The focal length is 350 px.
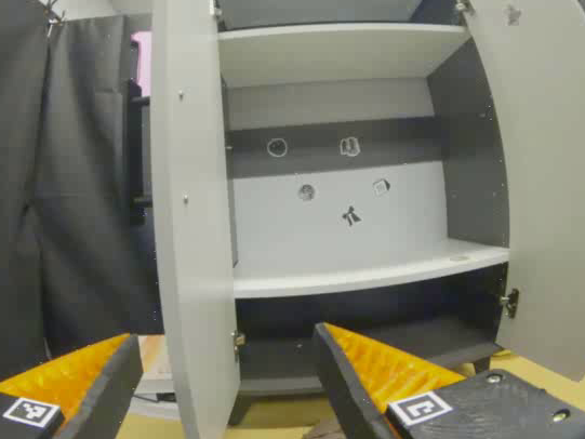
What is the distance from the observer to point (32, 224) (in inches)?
35.77

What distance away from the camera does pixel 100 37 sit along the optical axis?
104.2 cm

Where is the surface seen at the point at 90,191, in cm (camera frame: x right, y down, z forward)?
(-67.3, -8.6, 101.5)

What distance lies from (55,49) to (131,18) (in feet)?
1.205

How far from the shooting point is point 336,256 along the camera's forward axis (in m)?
0.838

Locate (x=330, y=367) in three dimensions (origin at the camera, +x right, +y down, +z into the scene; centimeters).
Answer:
(2.0, 7.4, 14.1)

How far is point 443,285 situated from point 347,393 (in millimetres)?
781

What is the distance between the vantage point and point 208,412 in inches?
11.59

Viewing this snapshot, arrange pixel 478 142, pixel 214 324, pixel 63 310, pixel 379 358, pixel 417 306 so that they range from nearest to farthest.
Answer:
pixel 379 358, pixel 214 324, pixel 478 142, pixel 417 306, pixel 63 310

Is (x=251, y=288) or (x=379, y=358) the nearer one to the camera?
(x=379, y=358)

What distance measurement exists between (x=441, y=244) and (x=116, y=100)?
45.50 inches

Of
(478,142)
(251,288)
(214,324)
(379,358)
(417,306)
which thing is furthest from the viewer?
(417,306)

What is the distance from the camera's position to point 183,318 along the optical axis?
247mm

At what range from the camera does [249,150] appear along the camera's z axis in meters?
0.819

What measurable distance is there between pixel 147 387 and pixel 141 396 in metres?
0.040

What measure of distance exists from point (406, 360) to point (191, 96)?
30.8 centimetres

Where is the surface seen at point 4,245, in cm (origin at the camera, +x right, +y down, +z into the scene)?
(-83.2, 13.6, 76.8)

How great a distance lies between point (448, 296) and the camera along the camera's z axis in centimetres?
77.7

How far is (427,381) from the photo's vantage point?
4.24 inches

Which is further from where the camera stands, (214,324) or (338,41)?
(338,41)

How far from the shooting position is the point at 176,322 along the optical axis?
0.241 m

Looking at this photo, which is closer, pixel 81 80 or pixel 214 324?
pixel 214 324

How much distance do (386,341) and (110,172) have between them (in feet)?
3.278
